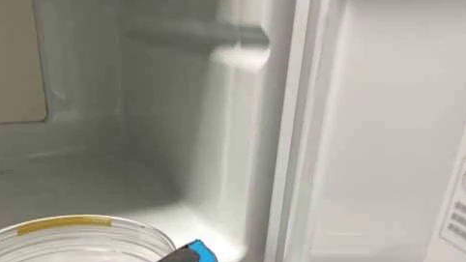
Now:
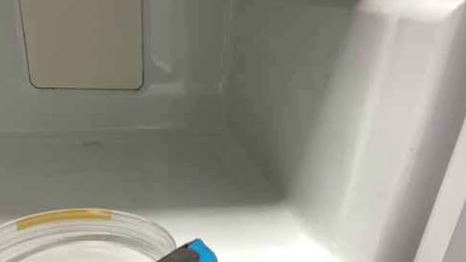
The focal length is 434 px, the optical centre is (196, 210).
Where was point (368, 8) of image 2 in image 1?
[217, 59]
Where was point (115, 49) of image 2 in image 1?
[18, 87]
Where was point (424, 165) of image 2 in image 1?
[264, 163]
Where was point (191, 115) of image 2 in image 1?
[94, 138]
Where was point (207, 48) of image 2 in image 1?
[100, 81]
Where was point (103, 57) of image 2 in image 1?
[8, 95]
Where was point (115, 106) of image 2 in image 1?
[23, 137]
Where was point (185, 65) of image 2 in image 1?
[83, 96]
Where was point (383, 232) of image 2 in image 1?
[247, 211]
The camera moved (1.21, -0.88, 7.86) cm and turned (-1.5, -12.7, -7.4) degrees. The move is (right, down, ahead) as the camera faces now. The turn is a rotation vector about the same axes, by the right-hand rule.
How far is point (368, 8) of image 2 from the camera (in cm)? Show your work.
In image 1: (217, 59)
Lens distortion: small
Without the rotation = (217, 59) rotated by (1.5, 12.7, 7.4) degrees = (338, 50)
Disparity in y = 50 - 8 = 42 px
Pixels from centre = 50 - 210 = -160 px
Depth = (focal length * move down - pixels from centre * move ahead) / disparity = (434 * (-0.88) - (-160) * 7.86) / 42 = (-381.92 - (-1257.6)) / 42 = 875.68 / 42 = 20.8 cm
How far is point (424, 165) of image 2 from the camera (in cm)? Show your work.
In image 1: (264, 163)
Lens distortion: small
Without the rotation = (264, 163) rotated by (1.5, 12.7, 7.4) degrees = (375, 164)
Disparity in x = 375 - 424 = -49 px
Pixels from centre = 375 - 196 = 179 px
Depth = (focal length * move right - pixels from centre * move ahead) / disparity = (434 * 1.21 - 179 * 7.86) / (-49) = (525.14 - 1406.94) / (-49) = -881.8 / (-49) = 18.0 cm
